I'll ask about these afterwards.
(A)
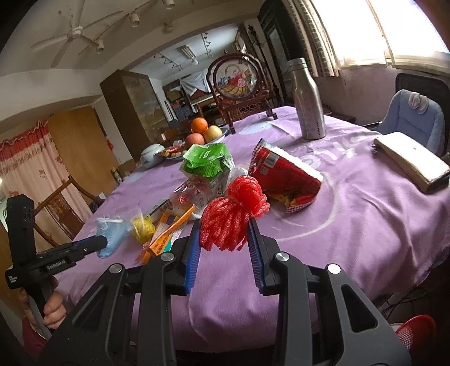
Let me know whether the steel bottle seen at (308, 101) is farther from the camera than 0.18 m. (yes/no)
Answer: Yes.
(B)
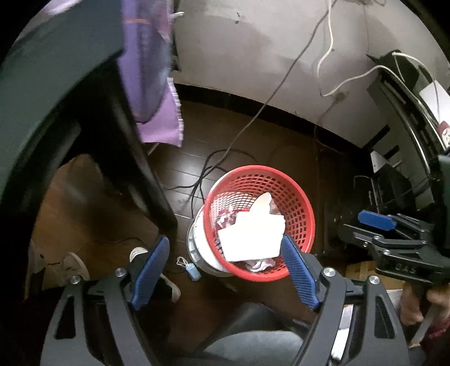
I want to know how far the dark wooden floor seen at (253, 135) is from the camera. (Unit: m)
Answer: 0.892 m.
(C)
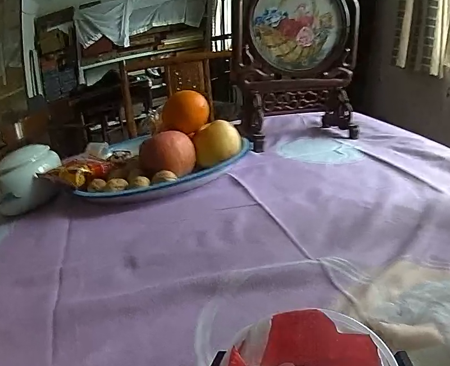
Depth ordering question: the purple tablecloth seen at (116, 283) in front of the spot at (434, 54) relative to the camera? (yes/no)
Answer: Yes.
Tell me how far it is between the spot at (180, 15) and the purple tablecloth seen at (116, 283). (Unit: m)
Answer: 4.572 m.
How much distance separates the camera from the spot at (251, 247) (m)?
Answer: 0.322 m.
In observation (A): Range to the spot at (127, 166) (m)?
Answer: 2.186 m.
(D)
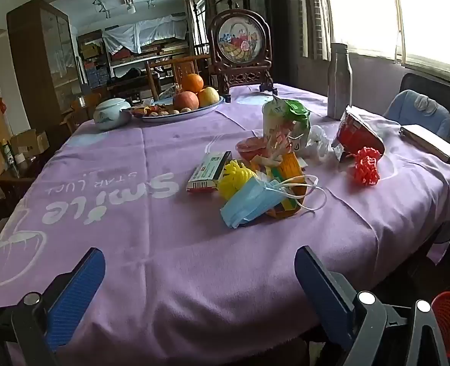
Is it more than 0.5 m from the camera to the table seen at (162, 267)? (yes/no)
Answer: No.
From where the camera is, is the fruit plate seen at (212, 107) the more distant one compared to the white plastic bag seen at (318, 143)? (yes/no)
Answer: Yes.
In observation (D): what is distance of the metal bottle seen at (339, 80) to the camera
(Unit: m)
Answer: 0.522 m.
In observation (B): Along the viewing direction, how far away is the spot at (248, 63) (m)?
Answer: 0.655 m.
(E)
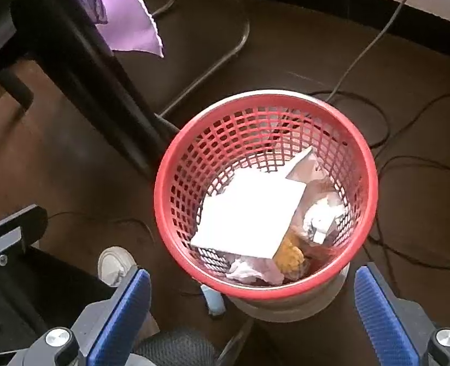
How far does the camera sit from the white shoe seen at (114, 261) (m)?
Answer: 0.737 m.
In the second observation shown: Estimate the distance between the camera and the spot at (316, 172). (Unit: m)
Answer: 0.871 m.
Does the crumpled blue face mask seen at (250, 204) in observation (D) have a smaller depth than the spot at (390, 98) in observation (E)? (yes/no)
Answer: Yes.
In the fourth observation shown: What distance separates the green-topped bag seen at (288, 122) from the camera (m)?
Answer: 0.349 m.
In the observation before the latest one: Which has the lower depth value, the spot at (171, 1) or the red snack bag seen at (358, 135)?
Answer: The red snack bag seen at (358, 135).
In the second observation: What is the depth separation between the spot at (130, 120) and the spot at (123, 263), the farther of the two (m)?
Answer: 0.370 m.
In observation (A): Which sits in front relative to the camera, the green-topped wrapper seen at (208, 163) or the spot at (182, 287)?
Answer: The spot at (182, 287).
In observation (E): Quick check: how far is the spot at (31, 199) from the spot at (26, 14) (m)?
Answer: 0.823 m.
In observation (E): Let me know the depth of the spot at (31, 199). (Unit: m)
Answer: 0.933 m.
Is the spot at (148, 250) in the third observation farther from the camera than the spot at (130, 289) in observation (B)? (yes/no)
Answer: Yes.
